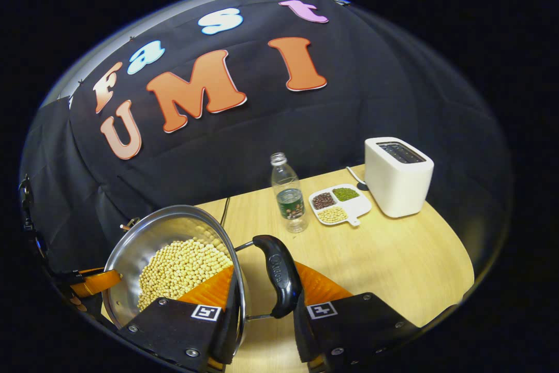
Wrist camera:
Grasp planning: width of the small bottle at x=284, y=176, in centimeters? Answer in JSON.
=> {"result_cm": 5.4}
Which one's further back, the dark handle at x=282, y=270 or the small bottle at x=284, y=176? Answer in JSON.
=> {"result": "small bottle"}
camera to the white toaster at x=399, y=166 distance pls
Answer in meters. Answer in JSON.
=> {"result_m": 0.248}
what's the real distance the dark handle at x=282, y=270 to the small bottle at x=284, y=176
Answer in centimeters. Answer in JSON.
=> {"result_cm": 24.6}
